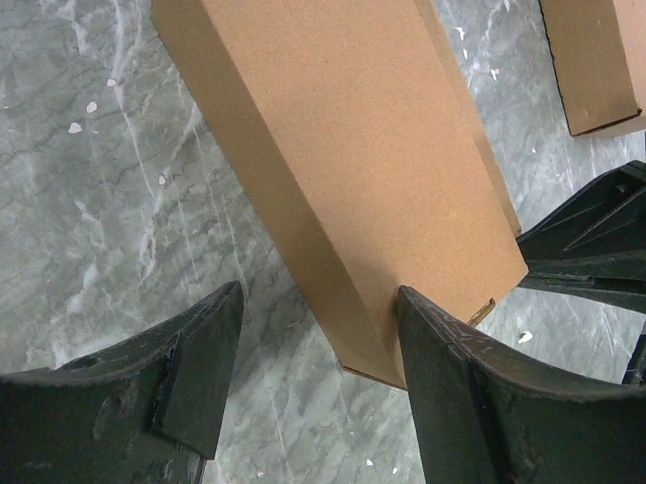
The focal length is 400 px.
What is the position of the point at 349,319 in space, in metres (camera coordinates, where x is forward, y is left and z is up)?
(0.159, -0.011, -0.030)

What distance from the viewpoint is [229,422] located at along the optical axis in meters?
0.16

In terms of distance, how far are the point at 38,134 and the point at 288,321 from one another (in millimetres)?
122

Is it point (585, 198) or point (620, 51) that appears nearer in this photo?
point (585, 198)

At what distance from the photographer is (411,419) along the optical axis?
0.696 feet

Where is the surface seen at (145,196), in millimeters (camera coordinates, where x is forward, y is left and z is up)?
(157, 70, 19)

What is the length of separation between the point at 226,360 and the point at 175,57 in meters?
0.13

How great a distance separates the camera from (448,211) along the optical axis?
16.8 cm

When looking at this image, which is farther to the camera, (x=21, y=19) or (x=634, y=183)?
(x=634, y=183)

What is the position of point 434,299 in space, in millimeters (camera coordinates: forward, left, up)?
(160, -46, -22)

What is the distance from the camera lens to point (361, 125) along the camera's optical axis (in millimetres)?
150

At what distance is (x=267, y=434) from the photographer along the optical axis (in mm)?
171

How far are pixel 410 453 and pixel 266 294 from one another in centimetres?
11.8

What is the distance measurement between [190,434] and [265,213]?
97 mm

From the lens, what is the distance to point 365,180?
0.487 ft

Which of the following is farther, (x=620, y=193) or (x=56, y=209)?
(x=620, y=193)

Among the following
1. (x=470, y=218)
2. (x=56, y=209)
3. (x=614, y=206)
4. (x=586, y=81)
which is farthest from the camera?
(x=586, y=81)

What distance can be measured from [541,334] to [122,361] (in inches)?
11.42

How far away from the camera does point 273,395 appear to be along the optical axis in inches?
6.86

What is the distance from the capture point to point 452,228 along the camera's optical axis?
0.17 metres

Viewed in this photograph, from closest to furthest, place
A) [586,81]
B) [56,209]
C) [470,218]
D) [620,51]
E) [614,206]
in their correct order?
[56,209]
[470,218]
[614,206]
[620,51]
[586,81]

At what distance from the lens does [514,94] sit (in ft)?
1.00

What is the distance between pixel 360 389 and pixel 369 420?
0.66 inches
